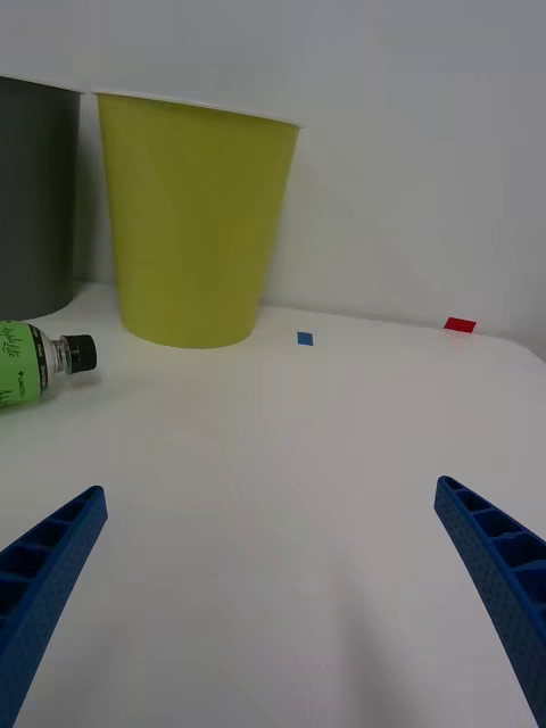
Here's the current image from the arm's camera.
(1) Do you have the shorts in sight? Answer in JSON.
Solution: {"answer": false}
